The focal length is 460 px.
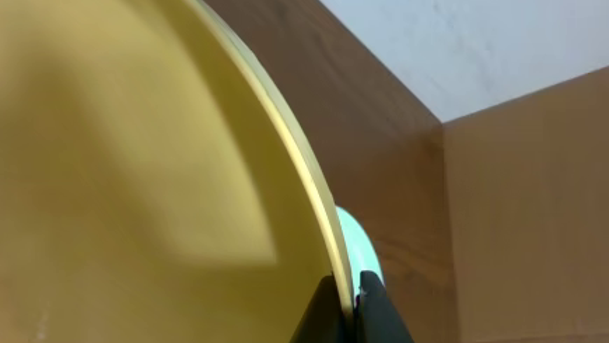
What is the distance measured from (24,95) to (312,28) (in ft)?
1.871

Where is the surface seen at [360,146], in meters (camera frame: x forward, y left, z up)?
(0.666, -0.084, 0.038)

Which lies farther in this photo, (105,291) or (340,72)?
(340,72)

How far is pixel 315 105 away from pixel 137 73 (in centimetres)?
49.8

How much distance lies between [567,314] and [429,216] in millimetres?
248

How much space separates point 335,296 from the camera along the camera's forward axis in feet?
0.270

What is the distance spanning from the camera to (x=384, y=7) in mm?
700

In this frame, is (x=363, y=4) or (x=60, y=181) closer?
(x=60, y=181)

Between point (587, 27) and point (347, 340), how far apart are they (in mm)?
797

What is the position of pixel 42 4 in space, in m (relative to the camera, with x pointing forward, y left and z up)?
(0.116, 0.066, 0.042)

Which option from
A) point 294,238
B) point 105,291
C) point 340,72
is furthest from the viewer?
point 340,72

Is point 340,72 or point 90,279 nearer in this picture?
point 90,279

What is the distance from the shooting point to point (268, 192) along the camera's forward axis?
0.111 metres

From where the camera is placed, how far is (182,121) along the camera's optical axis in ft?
0.383

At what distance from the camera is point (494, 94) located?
2.765 feet

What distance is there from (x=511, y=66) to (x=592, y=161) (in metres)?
0.214

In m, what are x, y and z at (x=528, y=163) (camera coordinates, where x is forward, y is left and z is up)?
(0.759, -0.389, 0.014)

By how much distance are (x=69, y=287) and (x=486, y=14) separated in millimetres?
710

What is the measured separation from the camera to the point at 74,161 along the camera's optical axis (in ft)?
0.435

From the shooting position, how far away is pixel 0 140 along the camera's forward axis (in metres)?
0.136

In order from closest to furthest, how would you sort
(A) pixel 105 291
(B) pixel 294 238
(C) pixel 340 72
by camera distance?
(B) pixel 294 238
(A) pixel 105 291
(C) pixel 340 72

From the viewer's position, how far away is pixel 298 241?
110 millimetres

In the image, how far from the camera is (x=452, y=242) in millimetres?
795
